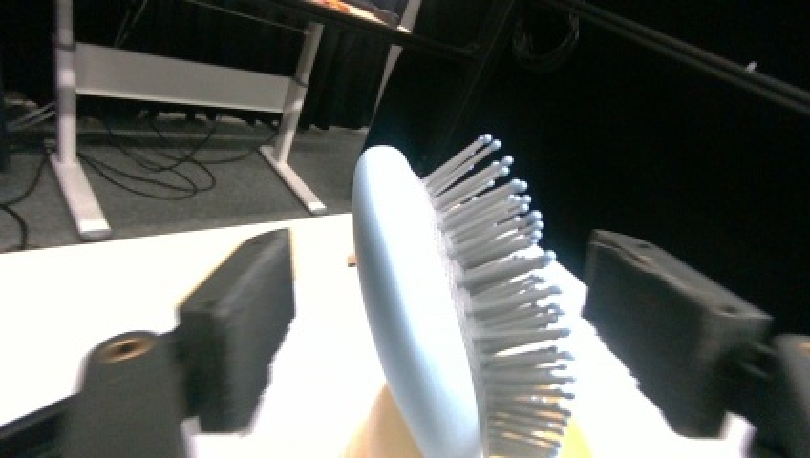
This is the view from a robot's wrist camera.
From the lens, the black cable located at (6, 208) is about 109.7cm away.
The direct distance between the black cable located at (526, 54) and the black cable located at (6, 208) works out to 155.9cm.
